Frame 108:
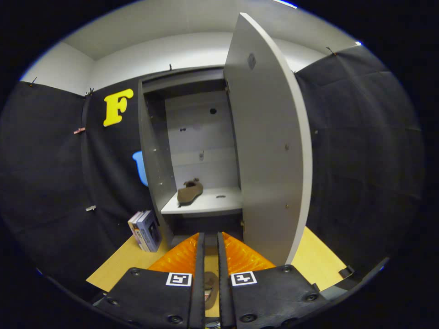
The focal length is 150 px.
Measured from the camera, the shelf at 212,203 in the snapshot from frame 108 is 0.60 metres away.
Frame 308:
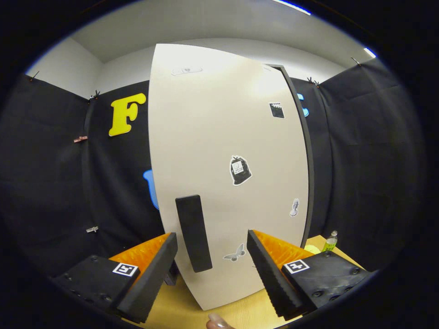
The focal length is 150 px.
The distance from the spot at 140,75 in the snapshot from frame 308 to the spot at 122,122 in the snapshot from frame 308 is 0.50 metres.
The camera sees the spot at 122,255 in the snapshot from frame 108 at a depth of 0.56 metres.
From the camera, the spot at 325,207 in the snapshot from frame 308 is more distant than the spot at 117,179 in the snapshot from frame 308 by 0.15 metres.
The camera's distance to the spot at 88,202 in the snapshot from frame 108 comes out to 0.80 metres.
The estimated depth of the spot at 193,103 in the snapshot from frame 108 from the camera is 0.77 metres.
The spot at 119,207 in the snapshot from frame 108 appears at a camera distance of 0.93 metres.
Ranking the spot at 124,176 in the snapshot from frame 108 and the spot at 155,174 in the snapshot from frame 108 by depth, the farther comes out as the spot at 124,176 in the snapshot from frame 108.
